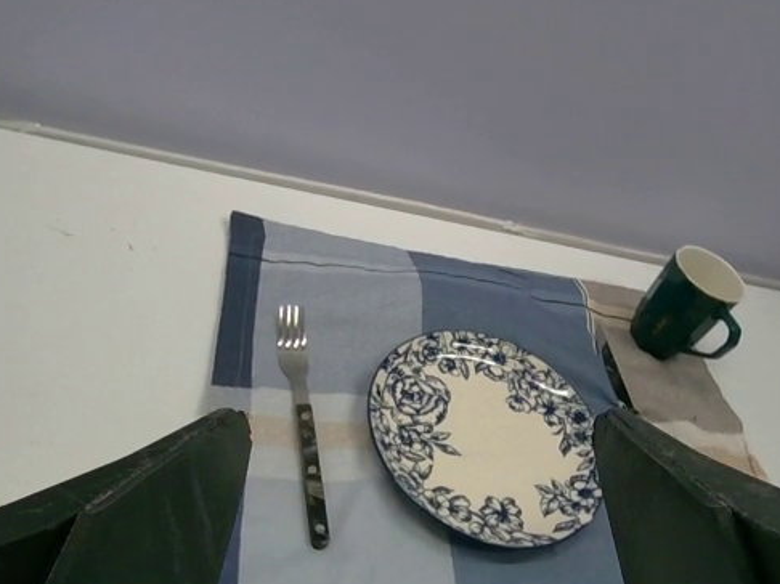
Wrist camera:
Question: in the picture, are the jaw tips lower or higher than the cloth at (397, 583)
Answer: higher

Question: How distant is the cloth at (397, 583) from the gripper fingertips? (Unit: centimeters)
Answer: 32 cm

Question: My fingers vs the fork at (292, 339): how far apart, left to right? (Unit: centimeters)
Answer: left: 12 cm

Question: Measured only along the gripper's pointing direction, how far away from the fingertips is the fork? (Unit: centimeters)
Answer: 26 cm

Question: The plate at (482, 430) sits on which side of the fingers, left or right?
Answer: right

